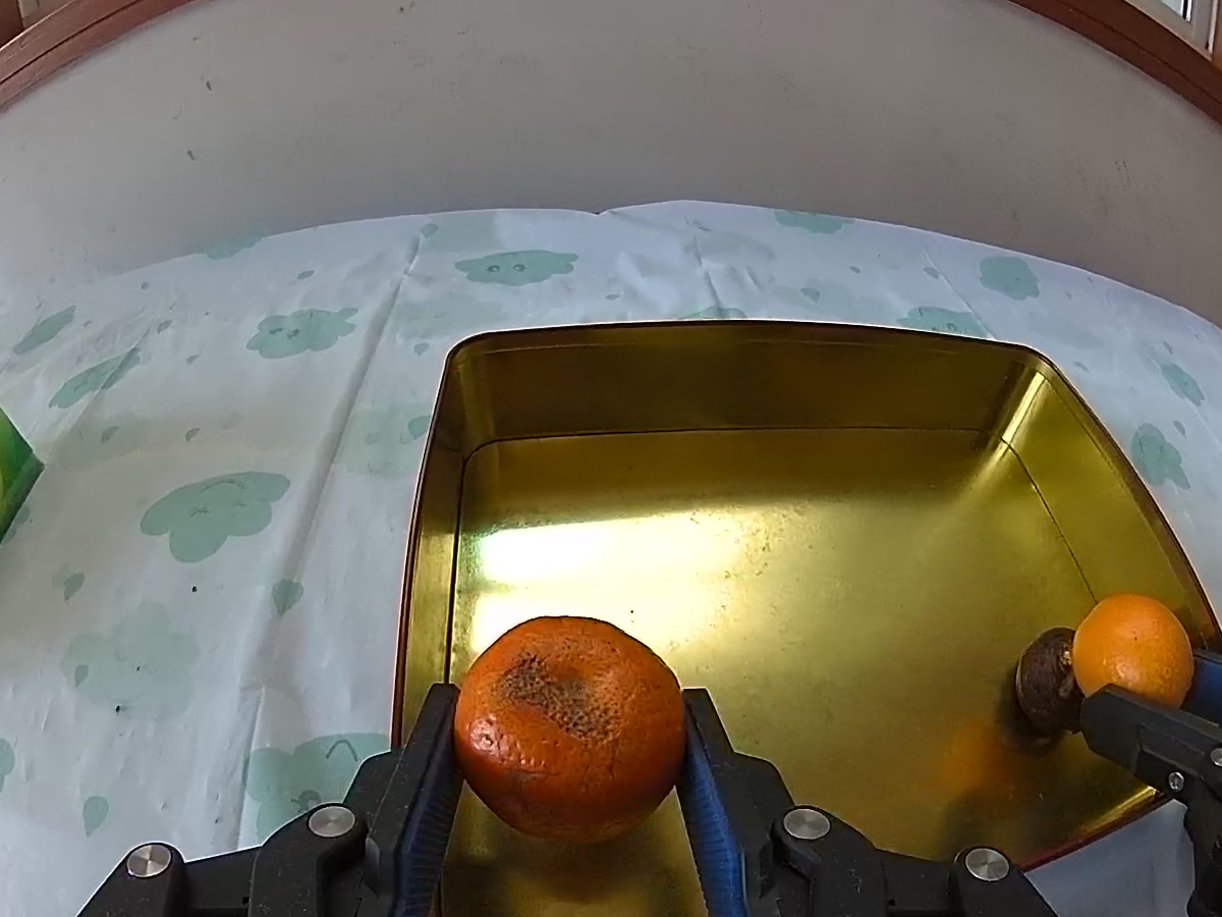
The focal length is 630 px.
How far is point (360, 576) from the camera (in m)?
0.199
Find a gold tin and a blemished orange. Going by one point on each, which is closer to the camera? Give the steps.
Gold tin: at (727, 340), depth ≈ 20.0 cm
Blemished orange: at (569, 727), depth ≈ 9.6 cm
Compare the depths: 9.6 < 20.0
Answer: blemished orange
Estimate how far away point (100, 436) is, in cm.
25.8
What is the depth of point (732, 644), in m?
0.179
